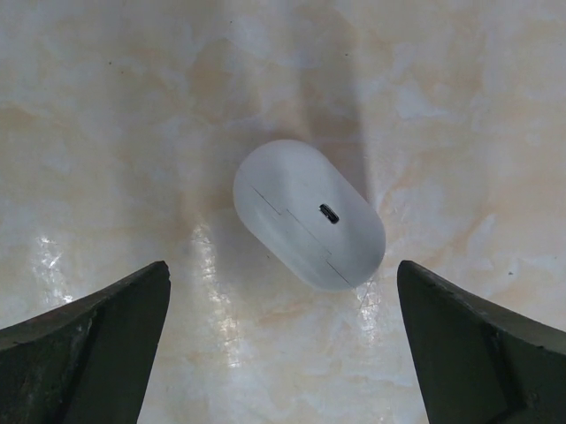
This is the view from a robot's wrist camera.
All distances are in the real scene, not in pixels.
distance from the spot at (x=549, y=223) to the spot at (x=248, y=374)	6 inches
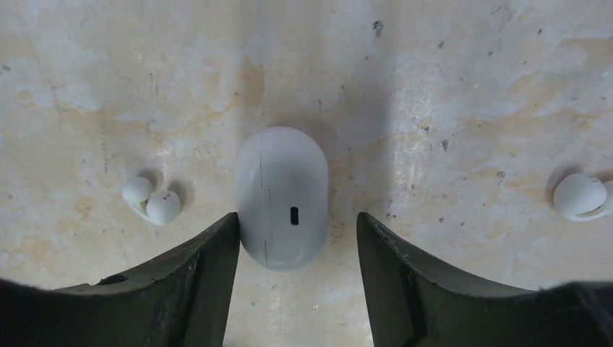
distance from the spot at (x=208, y=224) to the spot at (x=51, y=30)	4 inches
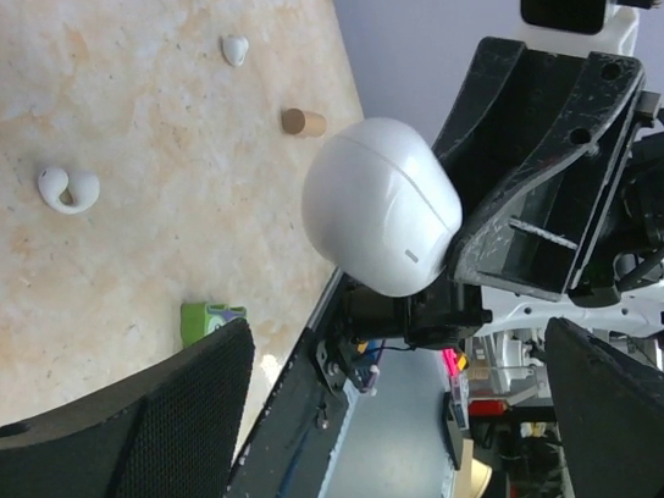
distance from the spot at (x=53, y=54) to the spot at (x=310, y=446)	14 inches
